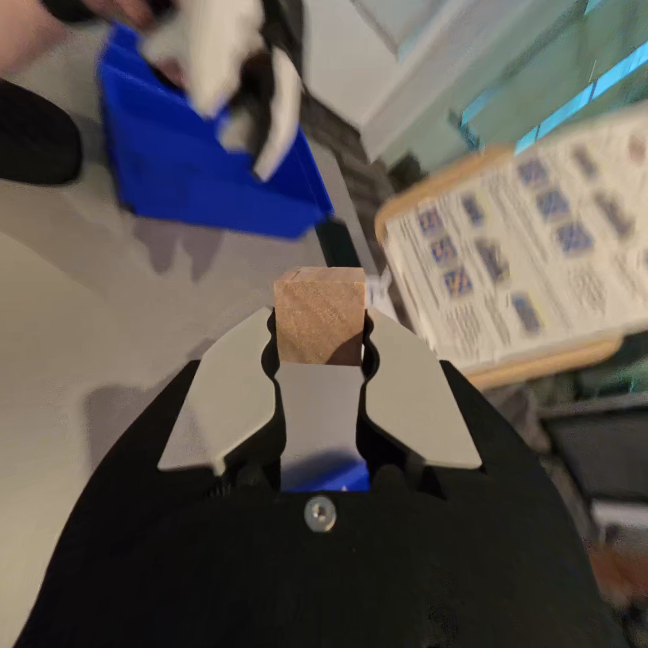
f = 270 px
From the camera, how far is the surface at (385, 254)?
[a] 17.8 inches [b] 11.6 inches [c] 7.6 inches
[a] 17.8 inches

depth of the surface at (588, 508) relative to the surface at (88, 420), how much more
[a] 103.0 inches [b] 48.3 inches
[a] 103.0 inches

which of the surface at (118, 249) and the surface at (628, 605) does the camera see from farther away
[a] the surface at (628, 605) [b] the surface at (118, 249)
[a] the surface at (628, 605)

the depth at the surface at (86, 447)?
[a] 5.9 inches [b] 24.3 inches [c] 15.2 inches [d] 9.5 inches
[d] 9.5 inches

